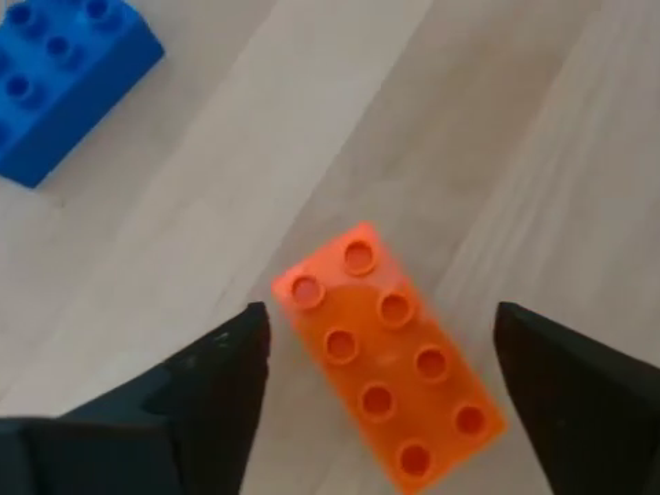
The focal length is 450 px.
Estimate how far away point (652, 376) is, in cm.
6.8
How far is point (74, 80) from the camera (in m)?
0.128
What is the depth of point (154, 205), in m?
0.140
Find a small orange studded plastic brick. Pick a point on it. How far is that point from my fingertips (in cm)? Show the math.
Where the fingertips would meet: pixel (382, 330), depth ≈ 11.0 cm
Small orange studded plastic brick: pixel (406, 382), depth ≈ 10.9 cm
Forward = object depth - fingertip depth = 10.9 - 11.0 = -0.1 cm
Right of the fingertips ≈ 0.6 cm
Down from the fingertips ≈ 1.3 cm
Total distance = sqrt(forward^2 + right^2 + down^2) = sqrt((-0.1)^2 + 0.6^2 + 1.3^2) = 1.4 cm
